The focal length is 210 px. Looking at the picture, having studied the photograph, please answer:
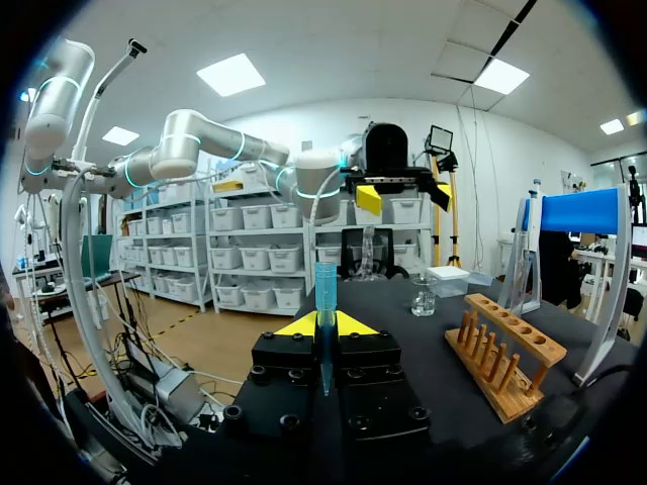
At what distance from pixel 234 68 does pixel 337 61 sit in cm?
104.8

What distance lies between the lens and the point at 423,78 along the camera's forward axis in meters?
1.77

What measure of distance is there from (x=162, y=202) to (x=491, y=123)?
491.1 centimetres

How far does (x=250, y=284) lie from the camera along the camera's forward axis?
222.7cm

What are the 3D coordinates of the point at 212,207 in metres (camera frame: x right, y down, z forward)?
(-1.517, -0.375, 2.519)

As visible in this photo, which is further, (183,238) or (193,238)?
(183,238)

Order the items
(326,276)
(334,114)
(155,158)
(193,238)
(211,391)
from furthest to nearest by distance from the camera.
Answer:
(334,114) → (193,238) → (211,391) → (155,158) → (326,276)

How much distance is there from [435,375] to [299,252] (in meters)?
1.86

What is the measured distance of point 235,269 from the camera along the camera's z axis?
2111 mm

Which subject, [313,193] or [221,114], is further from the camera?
[221,114]

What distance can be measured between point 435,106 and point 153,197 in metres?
4.28

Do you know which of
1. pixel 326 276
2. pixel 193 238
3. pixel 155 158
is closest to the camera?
pixel 326 276

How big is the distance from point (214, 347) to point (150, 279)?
75.98 inches

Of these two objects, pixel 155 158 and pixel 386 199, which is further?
pixel 386 199

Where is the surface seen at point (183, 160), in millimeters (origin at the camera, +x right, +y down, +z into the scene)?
(-350, -184, 408)

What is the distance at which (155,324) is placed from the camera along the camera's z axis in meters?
1.60

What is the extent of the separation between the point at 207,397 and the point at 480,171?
349.6 cm

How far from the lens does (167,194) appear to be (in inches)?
89.91

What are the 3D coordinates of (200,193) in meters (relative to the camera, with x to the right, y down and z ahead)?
(-1.543, -0.517, 2.235)

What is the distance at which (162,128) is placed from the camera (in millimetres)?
2333

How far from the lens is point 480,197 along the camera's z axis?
2.21 meters

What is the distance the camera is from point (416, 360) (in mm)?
282

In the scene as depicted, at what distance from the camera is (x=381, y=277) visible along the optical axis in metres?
1.65
